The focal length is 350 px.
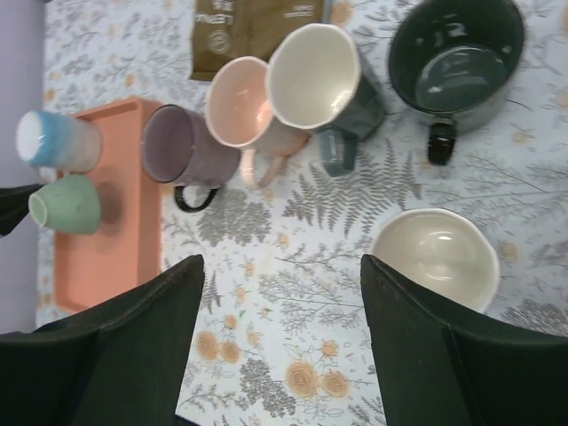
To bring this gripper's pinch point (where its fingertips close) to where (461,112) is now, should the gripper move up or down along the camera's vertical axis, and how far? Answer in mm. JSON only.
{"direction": "up", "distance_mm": 94}

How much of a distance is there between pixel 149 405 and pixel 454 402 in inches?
2.93

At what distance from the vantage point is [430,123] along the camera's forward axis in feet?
0.86

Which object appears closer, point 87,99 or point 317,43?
point 317,43

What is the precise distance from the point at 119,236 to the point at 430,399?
55.6 cm

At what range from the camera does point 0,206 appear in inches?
18.07

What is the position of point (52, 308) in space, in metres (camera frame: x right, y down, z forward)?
(-0.456, 0.180, 0.679)

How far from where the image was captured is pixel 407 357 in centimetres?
9.2

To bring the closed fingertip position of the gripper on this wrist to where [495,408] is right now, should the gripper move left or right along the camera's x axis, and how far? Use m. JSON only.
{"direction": "right", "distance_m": 0.037}

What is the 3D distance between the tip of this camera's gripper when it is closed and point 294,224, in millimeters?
259

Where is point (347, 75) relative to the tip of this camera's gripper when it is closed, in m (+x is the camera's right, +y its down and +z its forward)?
(0.051, -0.131, 0.126)

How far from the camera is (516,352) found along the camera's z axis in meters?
0.05

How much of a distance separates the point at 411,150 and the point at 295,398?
307 mm

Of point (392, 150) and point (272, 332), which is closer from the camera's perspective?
point (392, 150)

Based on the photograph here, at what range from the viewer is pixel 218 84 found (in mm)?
355

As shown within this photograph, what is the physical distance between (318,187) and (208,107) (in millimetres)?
145

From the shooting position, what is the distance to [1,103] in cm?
68.3

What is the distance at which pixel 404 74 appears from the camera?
0.29 metres

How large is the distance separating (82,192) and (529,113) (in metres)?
0.53

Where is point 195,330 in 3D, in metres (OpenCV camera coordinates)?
(-0.124, 0.158, 0.485)

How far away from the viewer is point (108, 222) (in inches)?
22.20

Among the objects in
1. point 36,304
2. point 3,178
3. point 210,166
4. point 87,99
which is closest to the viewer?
point 210,166

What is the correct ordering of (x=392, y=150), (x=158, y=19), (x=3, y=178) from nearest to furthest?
(x=392, y=150) → (x=158, y=19) → (x=3, y=178)

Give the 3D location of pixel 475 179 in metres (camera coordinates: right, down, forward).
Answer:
(0.173, -0.034, 0.314)

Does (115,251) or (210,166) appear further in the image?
(115,251)

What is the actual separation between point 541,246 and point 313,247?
211 mm

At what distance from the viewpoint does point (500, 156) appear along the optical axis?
0.998 ft
